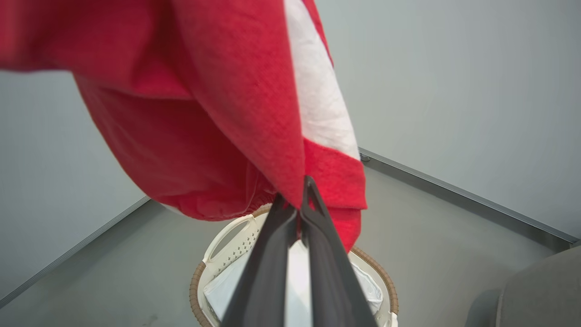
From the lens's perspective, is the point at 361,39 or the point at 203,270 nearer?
the point at 203,270

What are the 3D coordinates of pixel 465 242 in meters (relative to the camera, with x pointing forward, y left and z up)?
(0.547, -0.442, -0.202)

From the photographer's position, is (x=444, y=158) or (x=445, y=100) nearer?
(x=445, y=100)

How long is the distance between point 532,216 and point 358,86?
515 mm

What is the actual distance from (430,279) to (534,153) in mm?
341

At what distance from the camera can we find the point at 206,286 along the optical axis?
15.26 inches

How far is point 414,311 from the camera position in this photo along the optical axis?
0.442m

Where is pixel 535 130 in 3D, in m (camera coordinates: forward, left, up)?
(0.410, -0.476, 0.064)

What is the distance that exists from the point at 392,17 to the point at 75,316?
35.60 inches

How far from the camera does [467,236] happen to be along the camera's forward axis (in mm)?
558

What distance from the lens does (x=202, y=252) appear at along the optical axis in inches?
21.16

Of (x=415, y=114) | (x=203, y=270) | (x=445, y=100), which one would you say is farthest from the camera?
(x=415, y=114)

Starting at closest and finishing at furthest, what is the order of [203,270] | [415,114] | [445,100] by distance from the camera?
1. [203,270]
2. [445,100]
3. [415,114]

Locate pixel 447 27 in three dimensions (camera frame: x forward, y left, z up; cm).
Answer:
(40.4, -29.5, 25.3)

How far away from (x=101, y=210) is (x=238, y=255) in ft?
1.068

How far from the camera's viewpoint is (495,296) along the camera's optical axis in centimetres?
45.6

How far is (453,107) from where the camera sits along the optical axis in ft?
1.555

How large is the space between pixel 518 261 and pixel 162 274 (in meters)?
0.845

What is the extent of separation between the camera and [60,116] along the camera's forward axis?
358 millimetres

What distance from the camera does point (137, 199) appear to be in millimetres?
542

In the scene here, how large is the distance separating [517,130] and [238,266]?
62.0 centimetres

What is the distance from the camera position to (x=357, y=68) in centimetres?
54.7
